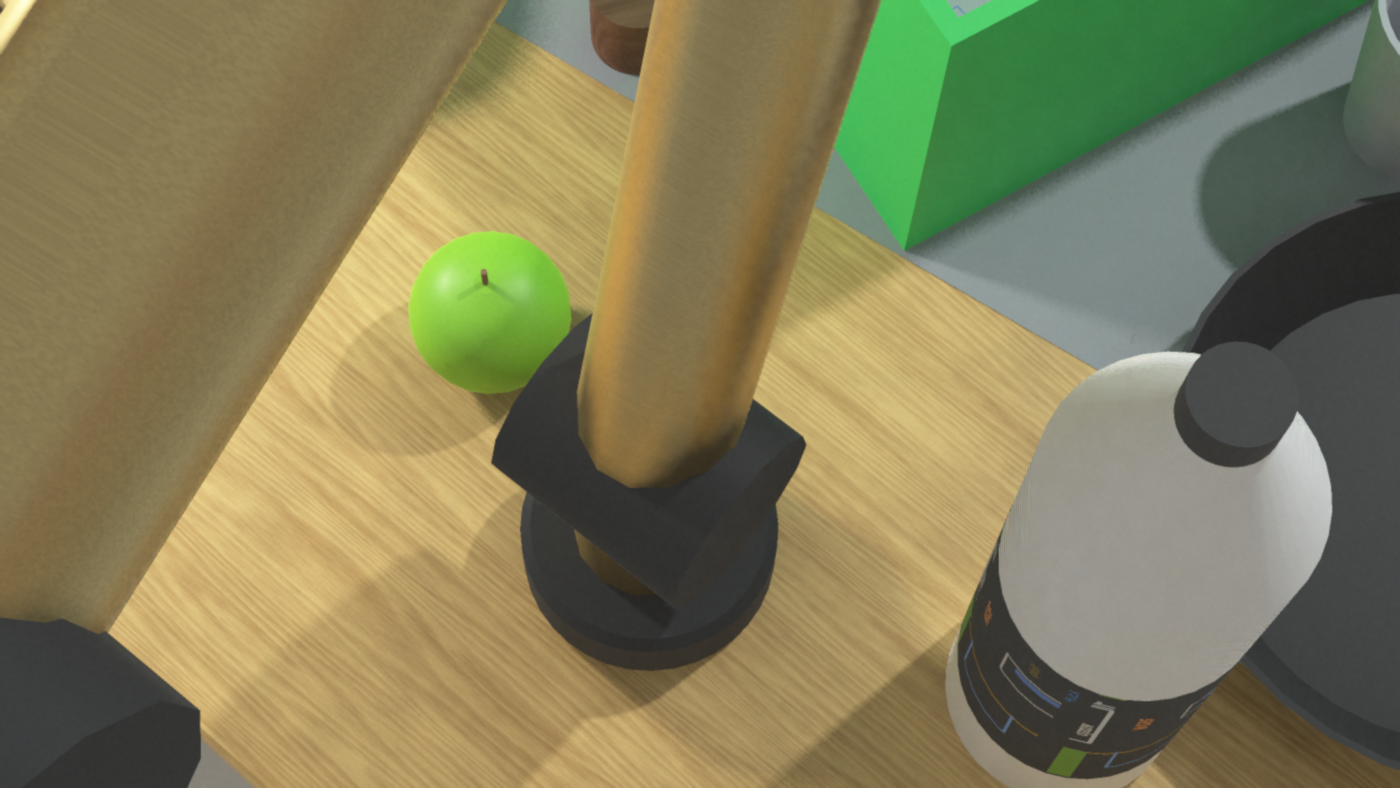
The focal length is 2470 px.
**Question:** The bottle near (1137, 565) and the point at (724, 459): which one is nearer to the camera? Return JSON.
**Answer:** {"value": "bottle near (1137, 565)"}

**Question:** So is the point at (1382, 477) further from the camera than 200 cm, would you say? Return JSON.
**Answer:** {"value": false}

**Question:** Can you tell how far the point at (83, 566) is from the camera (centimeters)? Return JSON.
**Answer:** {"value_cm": 32.2}

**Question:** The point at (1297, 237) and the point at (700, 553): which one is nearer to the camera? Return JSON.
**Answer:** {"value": "point at (700, 553)"}

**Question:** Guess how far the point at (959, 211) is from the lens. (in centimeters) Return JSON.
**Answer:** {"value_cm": 100.2}

